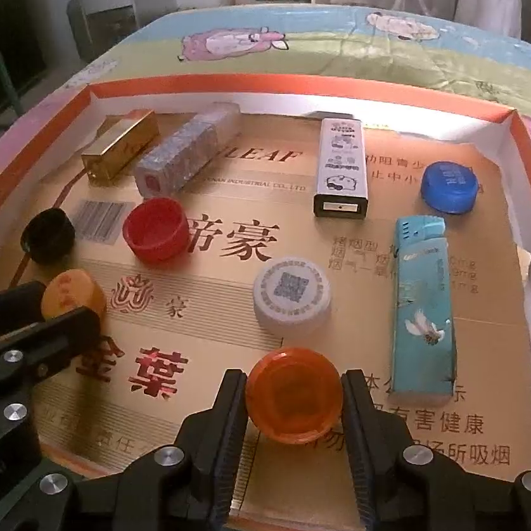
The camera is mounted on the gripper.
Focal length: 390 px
Width-wise, the teal lighter comes in at 0.9 inches.
As the crow flies, the orange cap located at (292, 393) to the teal lighter located at (422, 307) is 2.3 inches.
